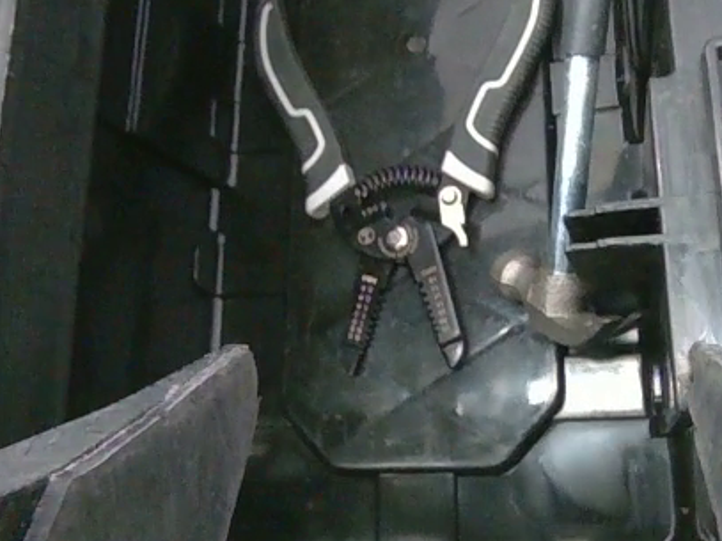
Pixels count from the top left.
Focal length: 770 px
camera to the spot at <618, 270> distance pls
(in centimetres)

17

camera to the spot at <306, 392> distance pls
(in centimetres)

29

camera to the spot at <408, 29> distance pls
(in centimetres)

30

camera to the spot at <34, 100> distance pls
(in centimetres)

17

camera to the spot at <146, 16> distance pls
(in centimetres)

29

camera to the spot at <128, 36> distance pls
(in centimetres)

28

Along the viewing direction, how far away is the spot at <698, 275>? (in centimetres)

15

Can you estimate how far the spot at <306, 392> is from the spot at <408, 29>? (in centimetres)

15

